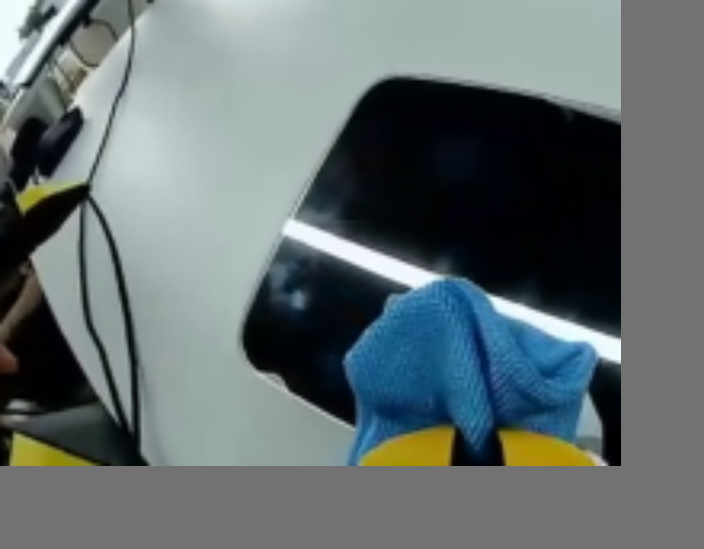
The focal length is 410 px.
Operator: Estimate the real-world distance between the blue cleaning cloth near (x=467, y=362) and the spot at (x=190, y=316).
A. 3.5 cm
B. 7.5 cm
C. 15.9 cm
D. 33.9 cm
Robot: C
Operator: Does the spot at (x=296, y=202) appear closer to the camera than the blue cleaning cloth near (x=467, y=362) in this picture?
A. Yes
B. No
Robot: B
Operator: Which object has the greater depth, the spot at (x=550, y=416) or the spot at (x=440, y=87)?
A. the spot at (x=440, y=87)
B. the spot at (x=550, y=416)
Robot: A
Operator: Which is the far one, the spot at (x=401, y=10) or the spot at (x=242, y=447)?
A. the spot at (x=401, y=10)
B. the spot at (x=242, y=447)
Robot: A
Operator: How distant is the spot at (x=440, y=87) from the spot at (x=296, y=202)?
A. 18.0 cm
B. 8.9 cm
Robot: B
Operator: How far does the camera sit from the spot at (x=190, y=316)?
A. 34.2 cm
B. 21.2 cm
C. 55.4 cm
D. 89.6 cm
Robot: B
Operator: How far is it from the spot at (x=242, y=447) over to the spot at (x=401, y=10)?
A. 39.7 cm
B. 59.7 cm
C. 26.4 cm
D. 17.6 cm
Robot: C
